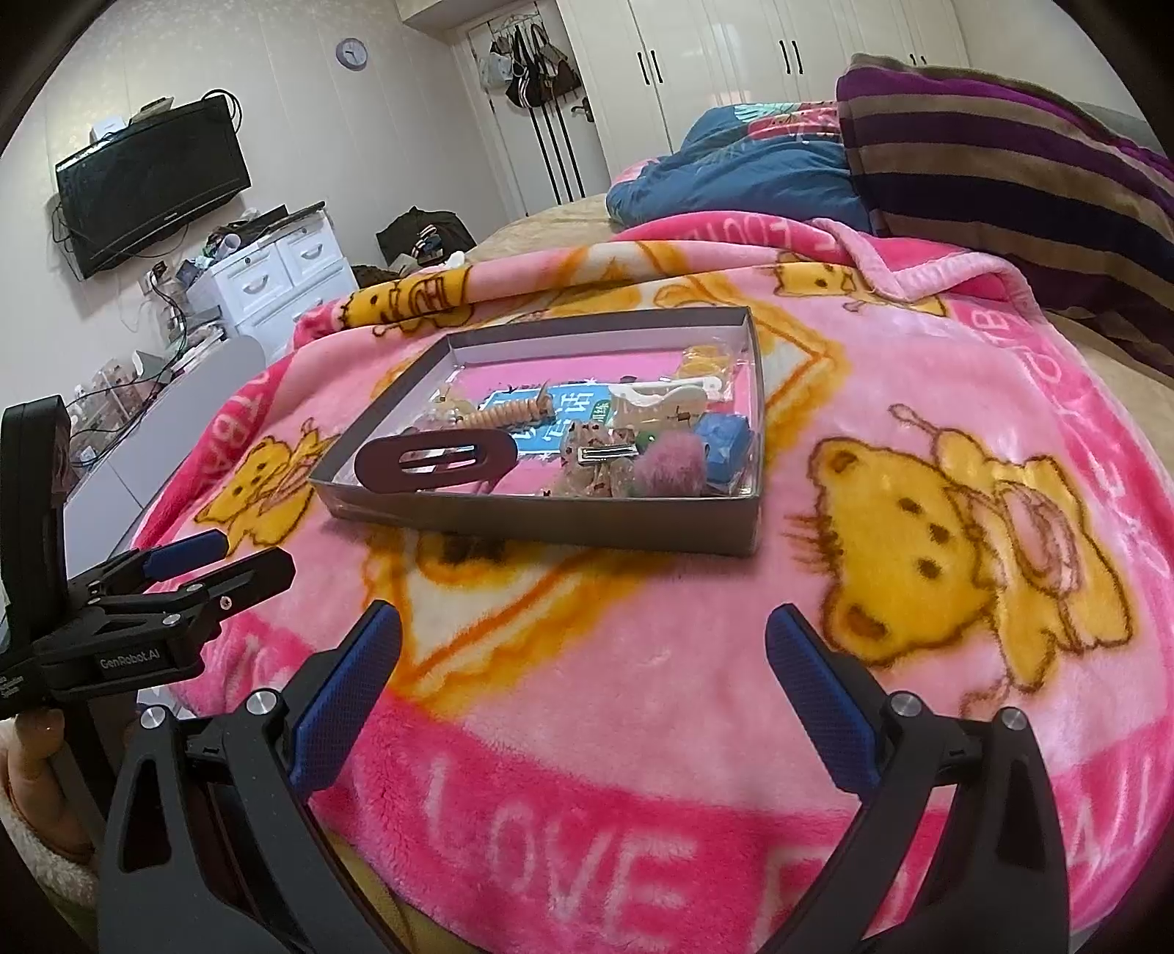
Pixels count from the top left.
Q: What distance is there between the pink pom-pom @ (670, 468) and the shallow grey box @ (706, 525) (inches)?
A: 1.2 inches
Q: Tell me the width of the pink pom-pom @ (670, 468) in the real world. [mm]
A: My estimate is 34 millimetres.
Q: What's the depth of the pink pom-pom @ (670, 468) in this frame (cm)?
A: 20.4 centimetres or so.
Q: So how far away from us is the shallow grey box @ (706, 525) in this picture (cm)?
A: I'd say 20.2 centimetres.
